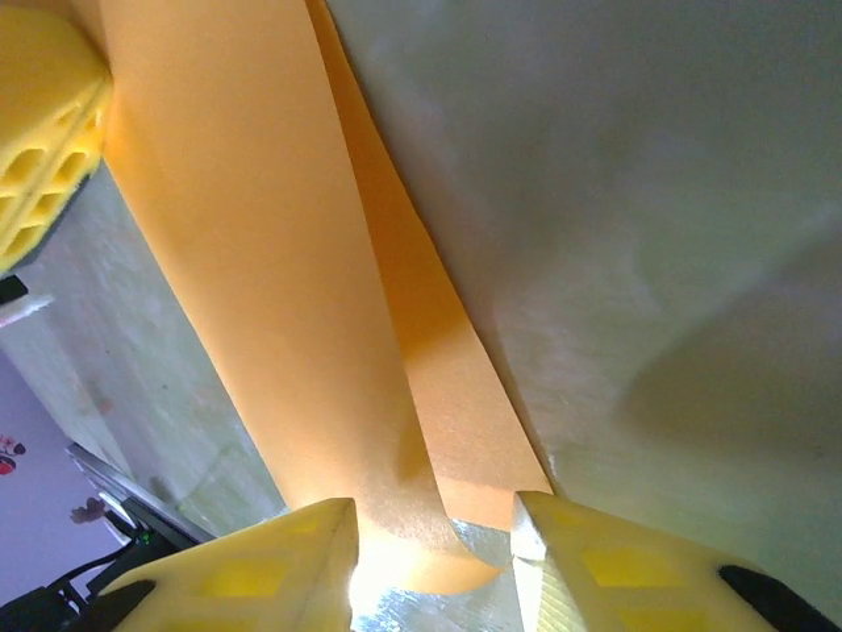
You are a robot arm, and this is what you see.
Would the tool's pointing direction hit within 2cm of the paper at (x=263, y=263)?
[a] Yes [b] No
-> [b]
What's the distance from my viewpoint to the paper at (x=263, y=263)?
[a] 11cm [b] 6cm [c] 3cm
-> [a]
